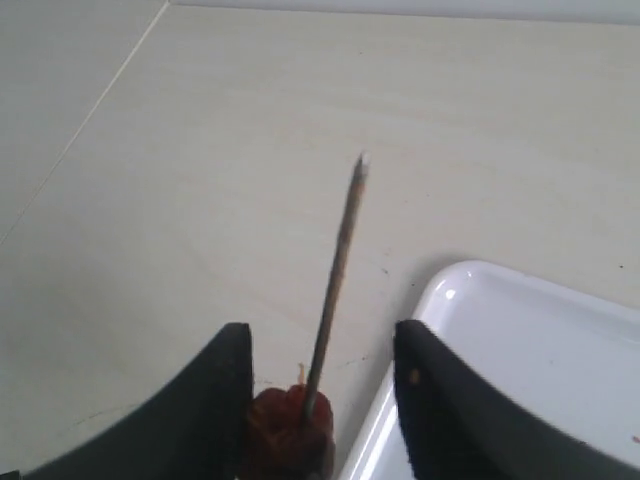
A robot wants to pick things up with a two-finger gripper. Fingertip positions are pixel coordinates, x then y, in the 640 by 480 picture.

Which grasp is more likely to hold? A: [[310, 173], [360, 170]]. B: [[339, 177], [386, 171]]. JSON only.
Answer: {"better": "B", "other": "finger_hits_object"}

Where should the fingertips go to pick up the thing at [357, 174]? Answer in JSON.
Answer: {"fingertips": [[341, 178], [382, 174]]}

